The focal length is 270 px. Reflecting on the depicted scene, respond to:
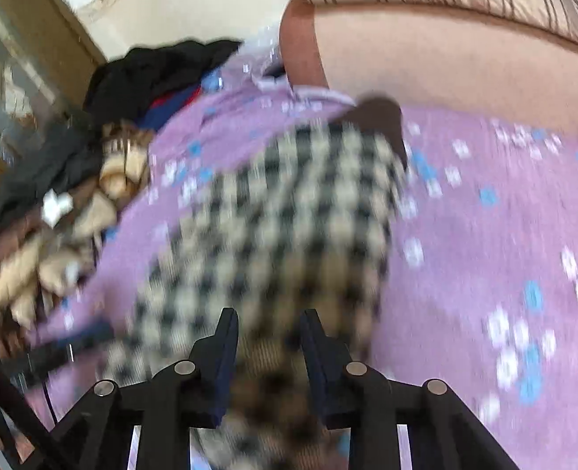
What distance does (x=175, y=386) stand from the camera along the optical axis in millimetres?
60

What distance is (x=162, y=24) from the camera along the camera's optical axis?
0.67 m

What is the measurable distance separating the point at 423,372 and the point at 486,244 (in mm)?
131

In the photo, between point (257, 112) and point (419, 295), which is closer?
point (419, 295)

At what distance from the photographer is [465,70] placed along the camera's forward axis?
0.28 metres

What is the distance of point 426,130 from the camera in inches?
12.55

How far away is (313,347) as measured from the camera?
86 millimetres

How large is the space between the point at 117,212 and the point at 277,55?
17.08 inches

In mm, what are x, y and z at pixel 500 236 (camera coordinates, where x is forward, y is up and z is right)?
(205, 1, 204)

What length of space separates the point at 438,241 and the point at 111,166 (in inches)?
20.26

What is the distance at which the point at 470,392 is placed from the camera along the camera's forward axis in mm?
142

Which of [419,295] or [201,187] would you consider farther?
[201,187]

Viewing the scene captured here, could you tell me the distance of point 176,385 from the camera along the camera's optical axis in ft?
0.20

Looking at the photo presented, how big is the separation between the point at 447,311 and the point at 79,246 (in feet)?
1.58

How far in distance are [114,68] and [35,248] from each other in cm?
51.7

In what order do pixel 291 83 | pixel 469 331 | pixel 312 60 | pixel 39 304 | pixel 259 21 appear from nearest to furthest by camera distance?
1. pixel 469 331
2. pixel 39 304
3. pixel 312 60
4. pixel 291 83
5. pixel 259 21

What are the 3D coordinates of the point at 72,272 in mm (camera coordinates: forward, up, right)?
(300, -51, -311)

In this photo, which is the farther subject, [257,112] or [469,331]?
[257,112]

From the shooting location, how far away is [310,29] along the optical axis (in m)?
0.37

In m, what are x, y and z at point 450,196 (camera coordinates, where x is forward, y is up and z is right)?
(0.251, 0.042, 0.172)

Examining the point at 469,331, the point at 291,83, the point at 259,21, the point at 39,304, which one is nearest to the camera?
the point at 469,331

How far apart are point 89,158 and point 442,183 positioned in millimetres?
544

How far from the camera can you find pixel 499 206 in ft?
0.72
